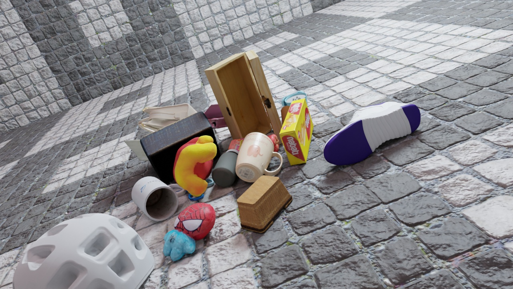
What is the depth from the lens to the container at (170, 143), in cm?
101.4
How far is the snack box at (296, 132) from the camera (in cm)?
94.1
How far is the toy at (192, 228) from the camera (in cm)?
74.2
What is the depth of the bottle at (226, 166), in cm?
92.8
